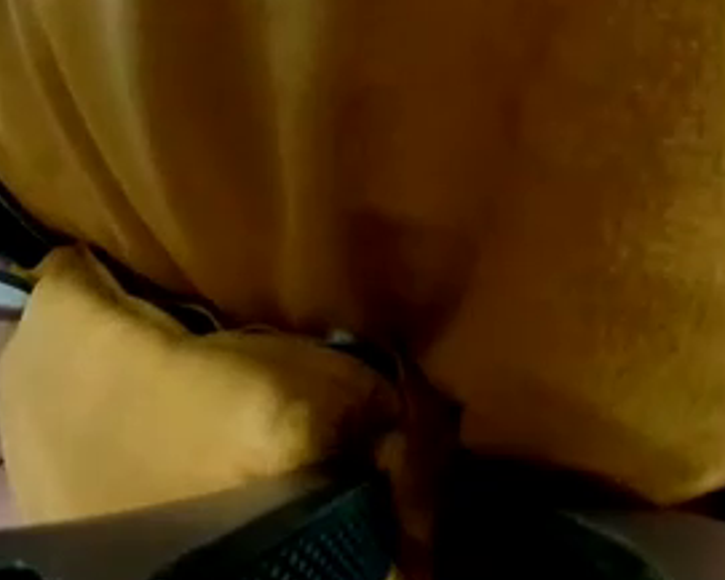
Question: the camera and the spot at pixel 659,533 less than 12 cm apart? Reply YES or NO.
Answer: YES

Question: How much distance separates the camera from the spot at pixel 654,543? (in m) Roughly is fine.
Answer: 0.05

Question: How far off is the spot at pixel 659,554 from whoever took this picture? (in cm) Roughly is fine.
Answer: 5

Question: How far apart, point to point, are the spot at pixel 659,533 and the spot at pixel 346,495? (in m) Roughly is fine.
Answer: 0.06

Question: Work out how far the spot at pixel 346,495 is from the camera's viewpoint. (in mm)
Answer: 87

